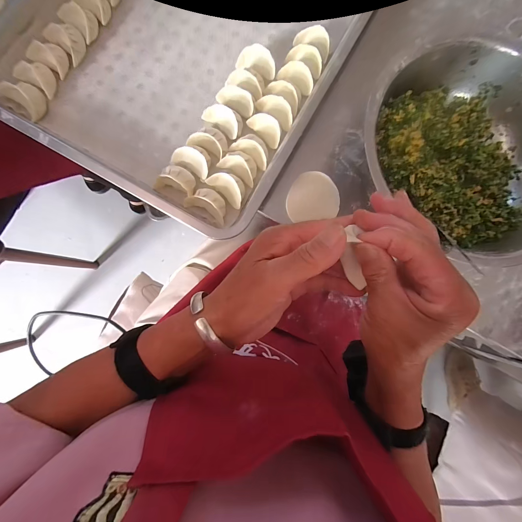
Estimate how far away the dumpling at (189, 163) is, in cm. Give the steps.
Opposite edges: (173, 153), (208, 172)
Physical span ≈ 5.4 cm
Span in pixels = √((208 - 173)² + (172 - 153)²) = 40 px
Focal length ≈ 260 px
Depth = focal length × physical span / span in pixels = 260 × 5.4 / 40 = 35.1 cm
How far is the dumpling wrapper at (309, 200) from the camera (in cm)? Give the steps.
Opposite edges: (286, 198), (339, 198)
Physical span ≈ 7.6 cm
Span in pixels = 339 - 286 = 53 px
Depth = focal length × physical span / span in pixels = 260 × 7.6 / 53 = 37.3 cm
